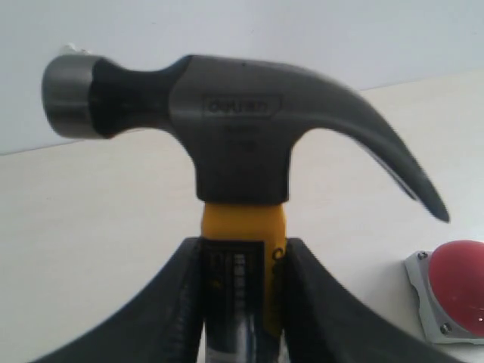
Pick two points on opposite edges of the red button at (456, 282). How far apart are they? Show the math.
Actual size ~ 6.7 cm
Opposite edges: (456, 241), (456, 321)
Size in pixels = 321 - 241 = 80 px
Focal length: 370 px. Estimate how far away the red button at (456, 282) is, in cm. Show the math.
Distance from the camera = focal length * actual size / size in pixels = 370 * 6.7 / 80 = 31.0 cm
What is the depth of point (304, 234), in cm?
40.6
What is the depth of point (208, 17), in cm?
35.9
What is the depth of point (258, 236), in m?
0.093
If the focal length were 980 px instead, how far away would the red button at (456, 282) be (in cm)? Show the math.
Distance from the camera = focal length * actual size / size in pixels = 980 * 6.7 / 80 = 82.1 cm
